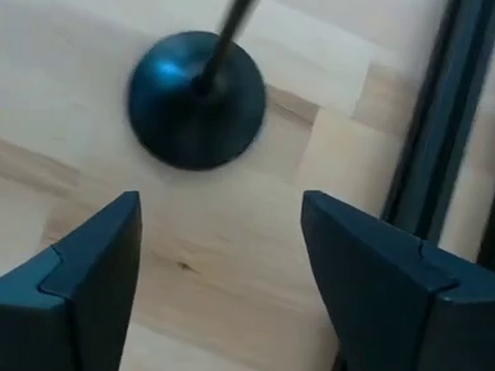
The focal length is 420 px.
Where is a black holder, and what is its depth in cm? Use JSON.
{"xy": [209, 86], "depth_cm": 17.7}
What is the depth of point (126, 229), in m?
0.085
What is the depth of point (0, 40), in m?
0.206
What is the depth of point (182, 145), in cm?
19.7
